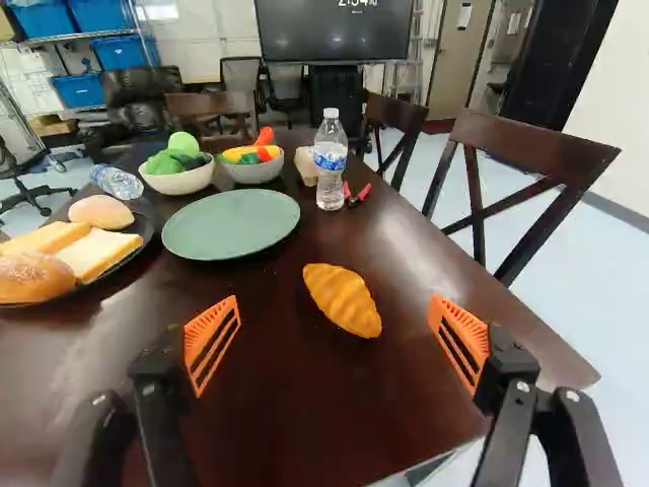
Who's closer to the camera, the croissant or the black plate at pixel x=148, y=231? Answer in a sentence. The croissant sits closer.
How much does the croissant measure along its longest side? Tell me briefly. Maybe 0.109 metres.
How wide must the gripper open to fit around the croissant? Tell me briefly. Roughly 0.064 metres.
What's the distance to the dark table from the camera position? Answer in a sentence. The dark table sits about 0.240 metres away.
